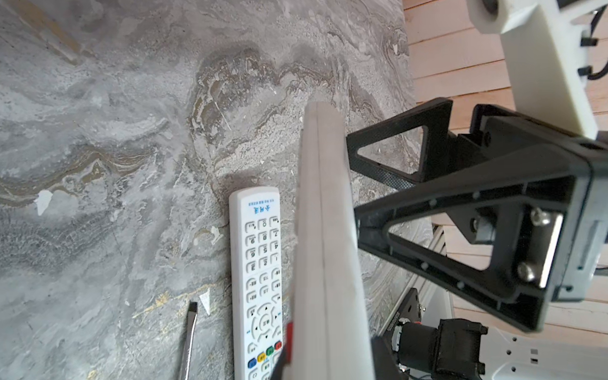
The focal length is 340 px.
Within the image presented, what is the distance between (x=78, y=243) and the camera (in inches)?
8.52

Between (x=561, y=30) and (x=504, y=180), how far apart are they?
6.8cm

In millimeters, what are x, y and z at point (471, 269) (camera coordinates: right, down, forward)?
(68, 30, 133)

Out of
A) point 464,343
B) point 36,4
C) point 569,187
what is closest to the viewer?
point 569,187

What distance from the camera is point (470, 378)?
0.455 meters

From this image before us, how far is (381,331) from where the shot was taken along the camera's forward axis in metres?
0.531

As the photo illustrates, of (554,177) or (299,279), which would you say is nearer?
(299,279)

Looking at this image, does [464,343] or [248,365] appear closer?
[248,365]

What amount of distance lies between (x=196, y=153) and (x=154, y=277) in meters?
0.090

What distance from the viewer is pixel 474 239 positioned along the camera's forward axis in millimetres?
183

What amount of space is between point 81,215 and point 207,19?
169 mm

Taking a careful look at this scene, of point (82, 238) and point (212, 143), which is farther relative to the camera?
point (212, 143)

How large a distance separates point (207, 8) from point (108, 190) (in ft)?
0.519

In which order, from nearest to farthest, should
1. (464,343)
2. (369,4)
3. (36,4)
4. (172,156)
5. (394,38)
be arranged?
1. (36,4)
2. (172,156)
3. (464,343)
4. (369,4)
5. (394,38)

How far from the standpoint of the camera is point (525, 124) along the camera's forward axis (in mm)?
148

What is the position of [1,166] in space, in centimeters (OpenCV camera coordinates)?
(-15.6, -1.3, 18.9)

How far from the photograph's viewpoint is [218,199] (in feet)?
0.962

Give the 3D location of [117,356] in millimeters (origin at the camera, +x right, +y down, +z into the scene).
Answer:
(-118, 98, 236)

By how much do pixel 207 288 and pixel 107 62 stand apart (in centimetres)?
17.0

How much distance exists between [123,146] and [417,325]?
1.589 ft

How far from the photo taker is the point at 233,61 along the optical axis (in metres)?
0.303

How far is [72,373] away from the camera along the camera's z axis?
0.217m

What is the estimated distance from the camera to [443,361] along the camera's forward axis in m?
0.479
